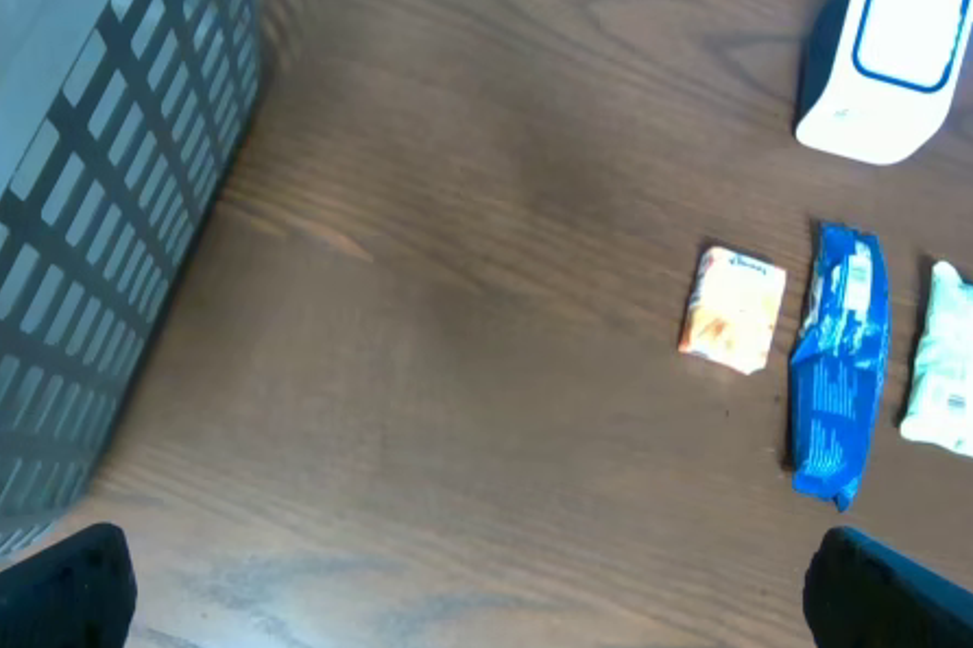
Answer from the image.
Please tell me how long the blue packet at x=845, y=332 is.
18.5 cm

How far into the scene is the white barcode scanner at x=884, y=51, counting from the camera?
48.3 cm

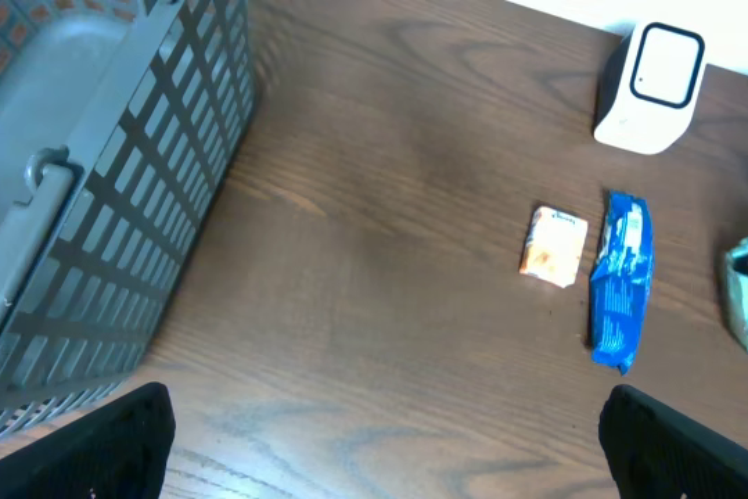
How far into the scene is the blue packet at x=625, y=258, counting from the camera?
47.3 cm

